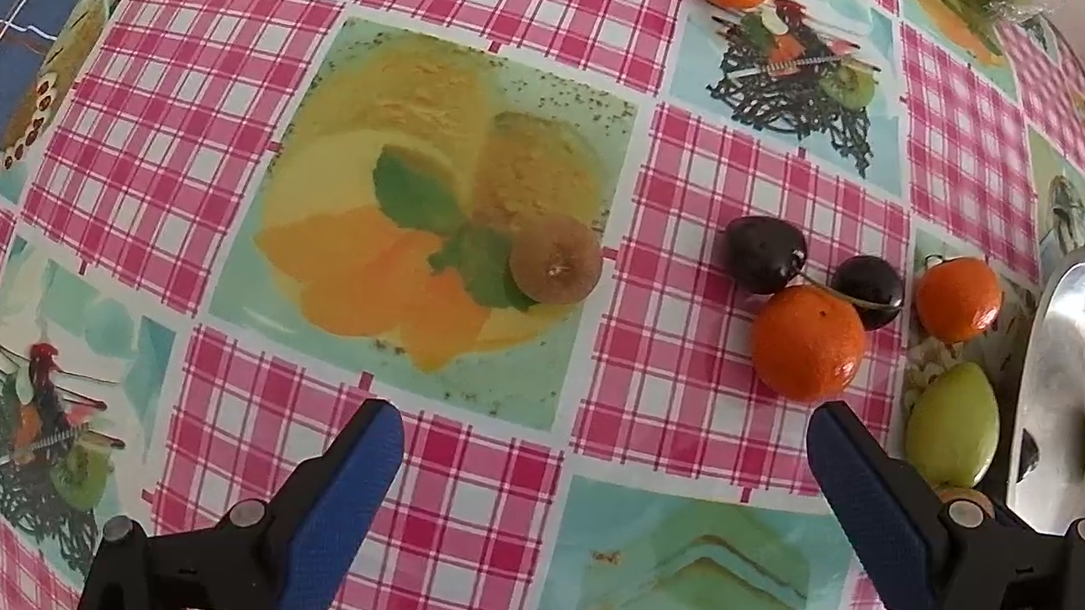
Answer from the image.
Tell me if the kiwi @ (554,251) is wider than 1.2 cm. (yes/no)
Answer: Yes
